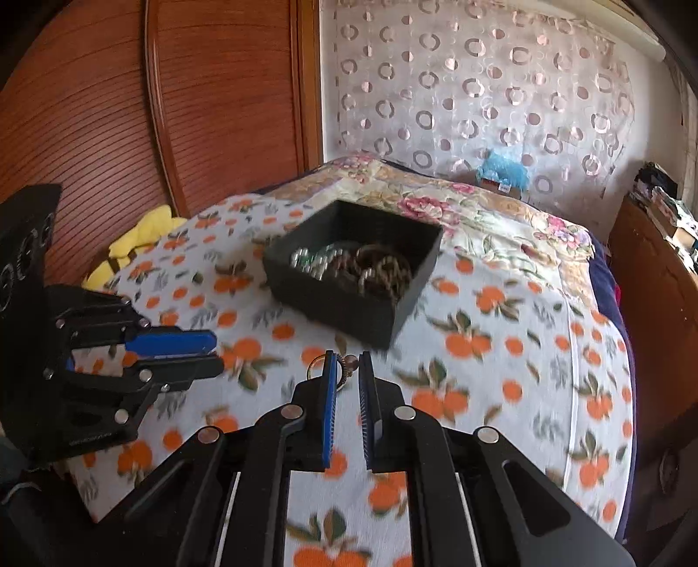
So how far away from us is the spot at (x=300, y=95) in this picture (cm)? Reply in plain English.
In this image, the depth of the spot at (x=300, y=95) is roughly 101.9 centimetres.
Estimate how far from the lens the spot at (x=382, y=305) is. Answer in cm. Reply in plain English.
The estimated depth of the spot at (x=382, y=305) from the camera is 18.1 centimetres.
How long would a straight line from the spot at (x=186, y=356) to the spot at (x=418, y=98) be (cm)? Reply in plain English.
A string stretched from the spot at (x=186, y=356) to the spot at (x=418, y=98) would measure 207.8 centimetres.
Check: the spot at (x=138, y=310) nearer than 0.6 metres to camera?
Yes.
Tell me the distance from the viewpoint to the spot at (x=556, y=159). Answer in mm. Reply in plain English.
The spot at (x=556, y=159) appears at a camera distance of 1241 millimetres.
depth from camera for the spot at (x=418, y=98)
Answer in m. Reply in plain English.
Relative to the camera, the spot at (x=418, y=98) sits at a depth of 1.503 metres.
